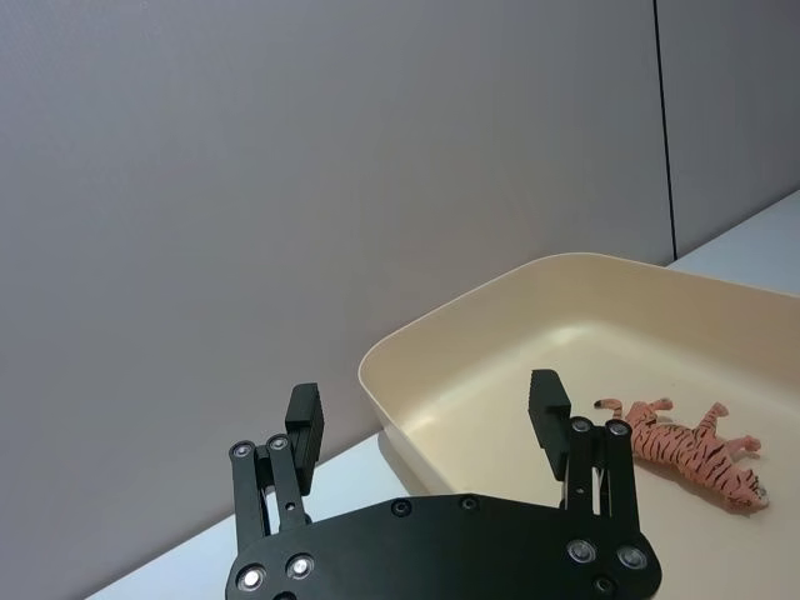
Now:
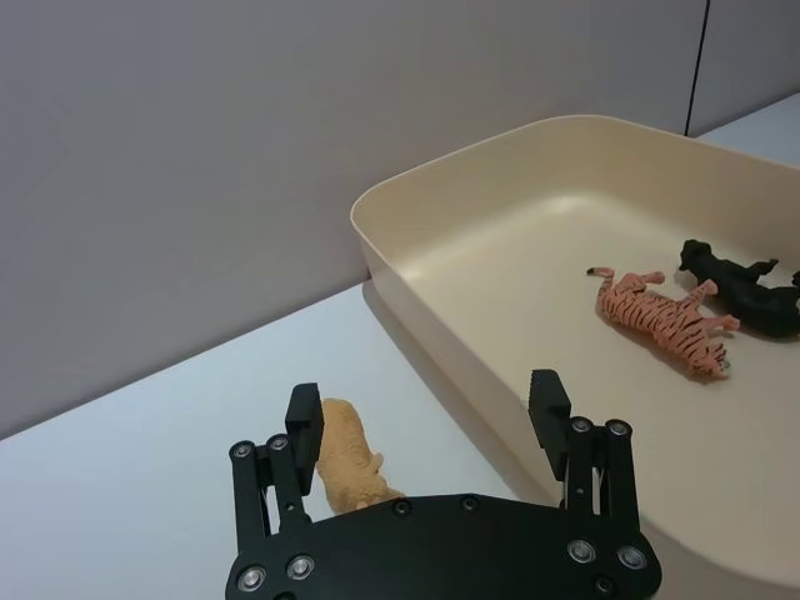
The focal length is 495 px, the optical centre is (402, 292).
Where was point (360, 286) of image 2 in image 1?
[375, 437]
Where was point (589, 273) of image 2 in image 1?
[596, 406]
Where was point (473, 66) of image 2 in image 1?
[459, 223]
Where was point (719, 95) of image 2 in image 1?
[698, 215]
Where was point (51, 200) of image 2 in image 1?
[77, 389]
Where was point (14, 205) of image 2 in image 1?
[43, 398]
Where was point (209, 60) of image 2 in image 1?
[221, 250]
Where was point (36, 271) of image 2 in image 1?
[58, 459]
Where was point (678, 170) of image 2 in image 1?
[668, 295]
